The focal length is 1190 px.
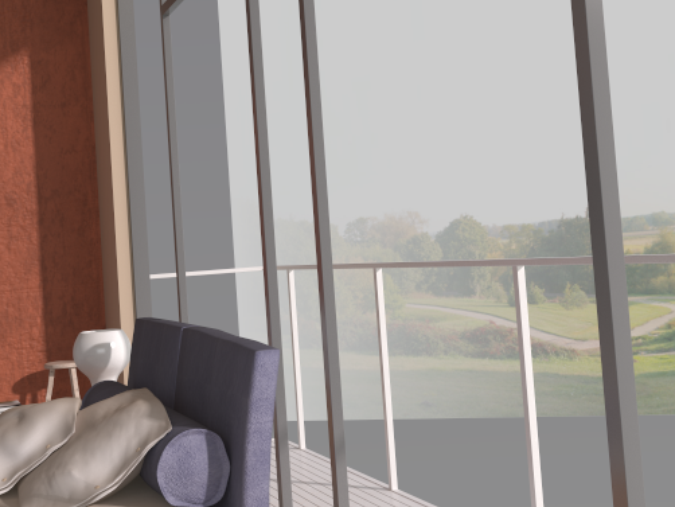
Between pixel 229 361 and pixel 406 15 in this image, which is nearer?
pixel 229 361

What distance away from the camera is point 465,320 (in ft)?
77.0

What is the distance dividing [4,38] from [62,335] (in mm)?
1827

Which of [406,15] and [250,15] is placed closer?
[250,15]

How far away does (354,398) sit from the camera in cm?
2431

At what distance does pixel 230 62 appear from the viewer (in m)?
25.0

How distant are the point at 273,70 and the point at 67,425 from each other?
862 inches

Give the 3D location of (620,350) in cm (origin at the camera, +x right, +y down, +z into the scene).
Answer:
(50, 17, 214)

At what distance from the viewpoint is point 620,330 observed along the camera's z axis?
214cm

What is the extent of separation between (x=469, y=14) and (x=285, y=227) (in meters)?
5.76

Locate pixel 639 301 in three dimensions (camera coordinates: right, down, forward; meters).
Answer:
(5.60, 0.89, 22.31)

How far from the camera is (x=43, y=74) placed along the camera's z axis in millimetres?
7193

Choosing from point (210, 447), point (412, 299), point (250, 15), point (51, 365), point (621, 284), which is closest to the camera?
point (621, 284)

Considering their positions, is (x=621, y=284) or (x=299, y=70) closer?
(x=621, y=284)

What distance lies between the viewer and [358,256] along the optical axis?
2418cm

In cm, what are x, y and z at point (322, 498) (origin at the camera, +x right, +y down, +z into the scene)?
(-7, 107, 532)

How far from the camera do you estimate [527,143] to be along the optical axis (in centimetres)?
2292

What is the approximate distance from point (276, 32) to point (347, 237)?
14.9 feet

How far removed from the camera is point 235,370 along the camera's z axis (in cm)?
300

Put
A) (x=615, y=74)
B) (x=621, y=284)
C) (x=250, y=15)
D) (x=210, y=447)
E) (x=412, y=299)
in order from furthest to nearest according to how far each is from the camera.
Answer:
(x=412, y=299), (x=615, y=74), (x=250, y=15), (x=210, y=447), (x=621, y=284)

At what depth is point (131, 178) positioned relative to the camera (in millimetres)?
6753

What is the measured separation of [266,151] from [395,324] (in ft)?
65.1

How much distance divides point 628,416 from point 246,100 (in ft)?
76.1
